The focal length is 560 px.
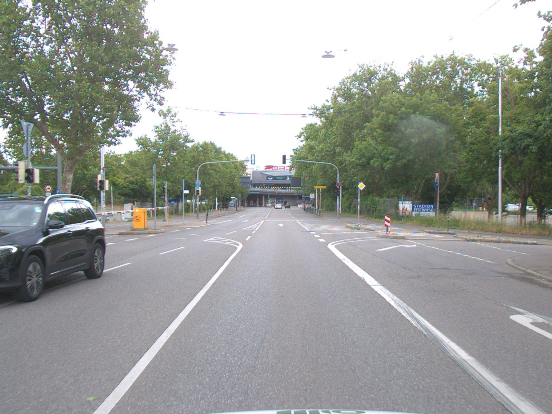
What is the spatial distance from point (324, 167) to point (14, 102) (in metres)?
40.2

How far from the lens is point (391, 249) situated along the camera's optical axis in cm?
1971

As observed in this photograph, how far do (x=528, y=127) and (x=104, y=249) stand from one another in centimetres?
3177

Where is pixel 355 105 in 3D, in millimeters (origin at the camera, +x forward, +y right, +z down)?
(64395, 9288, -11302)

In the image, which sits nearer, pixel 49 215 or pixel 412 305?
pixel 412 305

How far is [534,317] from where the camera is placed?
7754 mm

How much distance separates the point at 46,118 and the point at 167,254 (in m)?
20.0

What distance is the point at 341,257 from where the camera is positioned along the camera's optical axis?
1603cm

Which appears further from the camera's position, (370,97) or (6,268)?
(370,97)

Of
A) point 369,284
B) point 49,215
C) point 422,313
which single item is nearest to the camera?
point 422,313

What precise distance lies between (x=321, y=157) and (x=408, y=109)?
21.9 metres

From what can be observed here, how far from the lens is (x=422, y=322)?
7354 millimetres

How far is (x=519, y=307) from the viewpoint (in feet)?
27.8

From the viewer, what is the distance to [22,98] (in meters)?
30.6

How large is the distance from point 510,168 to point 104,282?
36551 mm

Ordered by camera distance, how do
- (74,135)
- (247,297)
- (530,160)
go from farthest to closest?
(530,160) → (74,135) → (247,297)

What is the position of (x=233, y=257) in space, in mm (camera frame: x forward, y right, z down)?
(15634, -1198, 1360)

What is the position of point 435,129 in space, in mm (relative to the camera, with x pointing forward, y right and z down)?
(45349, 13068, -6058)

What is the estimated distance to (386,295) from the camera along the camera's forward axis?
9.49 meters

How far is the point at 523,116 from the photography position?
38.4 metres

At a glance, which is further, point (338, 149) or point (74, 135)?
point (338, 149)

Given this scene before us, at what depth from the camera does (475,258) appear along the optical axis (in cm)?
1715

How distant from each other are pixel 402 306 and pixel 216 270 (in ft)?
18.1
